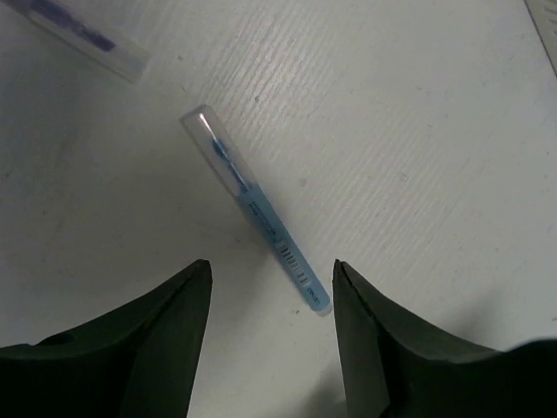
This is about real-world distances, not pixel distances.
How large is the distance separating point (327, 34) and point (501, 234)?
0.16 metres

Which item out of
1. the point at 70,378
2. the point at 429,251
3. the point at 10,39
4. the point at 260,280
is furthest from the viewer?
the point at 429,251

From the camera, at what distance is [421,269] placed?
22.5 cm

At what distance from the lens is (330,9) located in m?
0.17

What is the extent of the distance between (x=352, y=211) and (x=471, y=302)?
4.38 inches

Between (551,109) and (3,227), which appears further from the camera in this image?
(551,109)

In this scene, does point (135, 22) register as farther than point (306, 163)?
No

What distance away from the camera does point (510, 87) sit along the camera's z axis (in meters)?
0.20

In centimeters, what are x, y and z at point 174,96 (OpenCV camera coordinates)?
(-4.2, -4.5, 16.2)

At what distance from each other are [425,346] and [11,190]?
0.16 metres

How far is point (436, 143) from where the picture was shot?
202 millimetres

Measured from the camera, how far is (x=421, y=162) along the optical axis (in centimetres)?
20.3

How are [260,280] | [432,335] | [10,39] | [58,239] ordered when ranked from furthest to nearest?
[260,280] > [58,239] > [10,39] > [432,335]

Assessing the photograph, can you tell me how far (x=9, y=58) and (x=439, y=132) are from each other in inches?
7.40

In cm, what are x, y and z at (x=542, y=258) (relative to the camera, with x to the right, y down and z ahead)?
(17.3, 3.2, 25.0)

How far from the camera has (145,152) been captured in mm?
166

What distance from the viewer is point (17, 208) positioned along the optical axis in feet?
0.52

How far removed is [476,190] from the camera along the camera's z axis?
21.8cm

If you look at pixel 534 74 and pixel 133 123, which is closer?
pixel 133 123

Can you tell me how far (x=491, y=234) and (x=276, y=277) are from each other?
134 millimetres

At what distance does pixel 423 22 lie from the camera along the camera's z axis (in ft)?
0.59

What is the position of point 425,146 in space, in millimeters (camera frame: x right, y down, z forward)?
(75, -32, 201)

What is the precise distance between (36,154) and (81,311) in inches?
2.85
